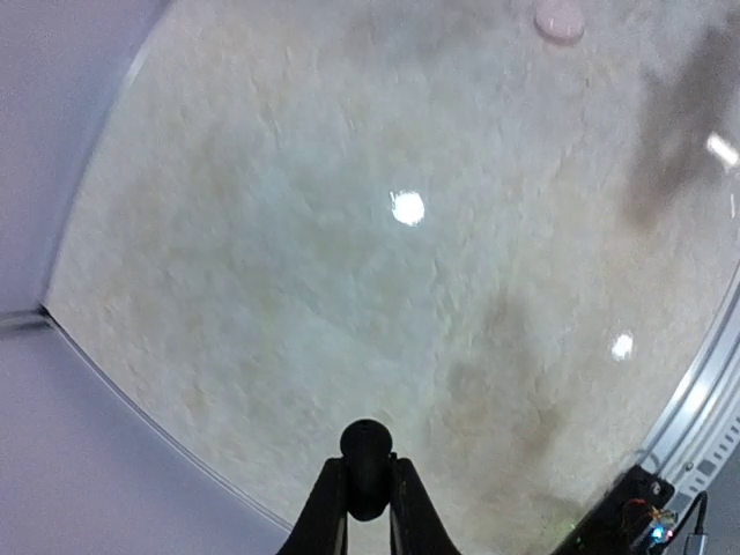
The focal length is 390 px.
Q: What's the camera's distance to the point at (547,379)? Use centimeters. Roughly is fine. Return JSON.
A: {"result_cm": 31}
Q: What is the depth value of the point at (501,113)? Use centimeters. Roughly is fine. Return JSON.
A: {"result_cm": 31}
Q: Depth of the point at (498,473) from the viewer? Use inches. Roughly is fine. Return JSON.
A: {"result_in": 13}
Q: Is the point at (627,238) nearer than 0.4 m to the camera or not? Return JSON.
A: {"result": true}
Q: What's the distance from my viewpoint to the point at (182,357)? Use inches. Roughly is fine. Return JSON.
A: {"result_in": 15}
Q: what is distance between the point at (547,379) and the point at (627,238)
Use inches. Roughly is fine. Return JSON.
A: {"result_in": 6}
